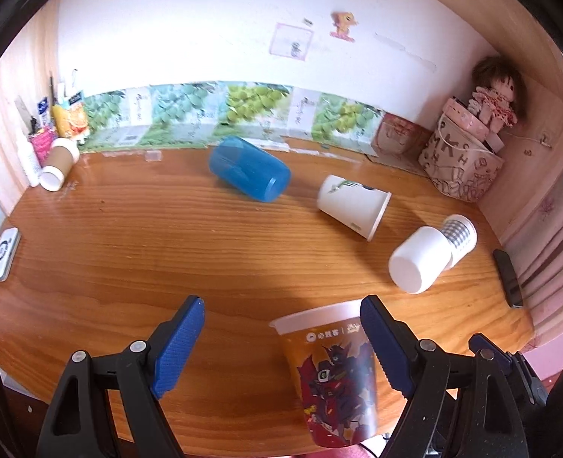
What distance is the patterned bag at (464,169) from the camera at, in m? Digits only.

0.401

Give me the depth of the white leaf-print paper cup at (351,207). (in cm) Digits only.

27.1

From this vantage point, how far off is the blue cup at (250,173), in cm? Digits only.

29.2

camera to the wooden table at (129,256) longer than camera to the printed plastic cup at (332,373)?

Yes

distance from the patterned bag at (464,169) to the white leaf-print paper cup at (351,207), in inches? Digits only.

15.0

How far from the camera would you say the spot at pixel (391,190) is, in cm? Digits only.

41.3

